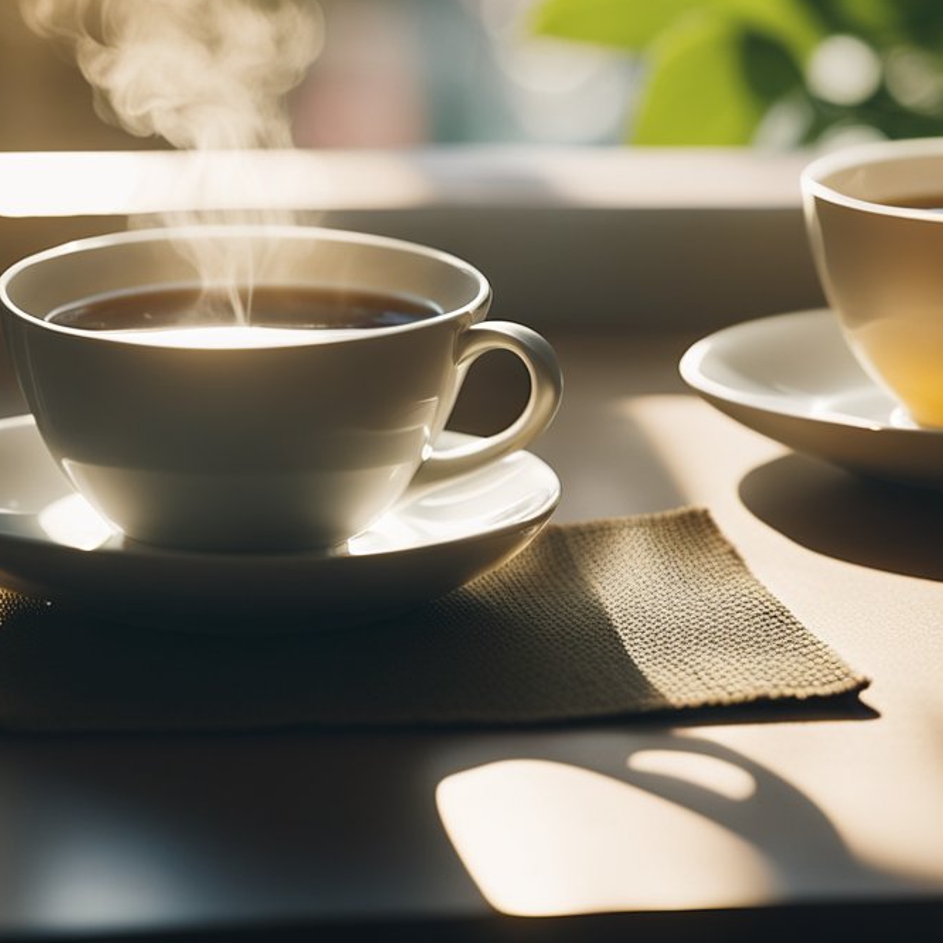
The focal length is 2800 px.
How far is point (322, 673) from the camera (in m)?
0.577
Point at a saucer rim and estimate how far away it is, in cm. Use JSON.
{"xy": [184, 552], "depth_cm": 58.5}
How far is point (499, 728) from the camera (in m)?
0.560
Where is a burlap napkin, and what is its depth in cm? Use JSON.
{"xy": [390, 673], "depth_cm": 57.8}
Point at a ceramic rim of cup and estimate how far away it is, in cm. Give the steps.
Position in the image: (259, 234)
Edges: (7, 268), (486, 279)
Size in the image = sqrt((486 - 7)**2 + (279 - 268)**2) = 479 px
Physical size ~ 11.2 cm
Depth = focal length * physical size / size in the image = 2800 * 11.2 / 479 = 65.5 cm
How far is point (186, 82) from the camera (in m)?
0.804
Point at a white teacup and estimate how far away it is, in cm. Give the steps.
Position in the image: (255, 387)
Edges: (23, 383), (559, 387)
Size in the image = sqrt((559 - 23)**2 + (387 - 383)**2) = 536 px
Physical size ~ 11.5 cm
Depth = focal length * physical size / size in the image = 2800 * 11.5 / 536 = 60.1 cm
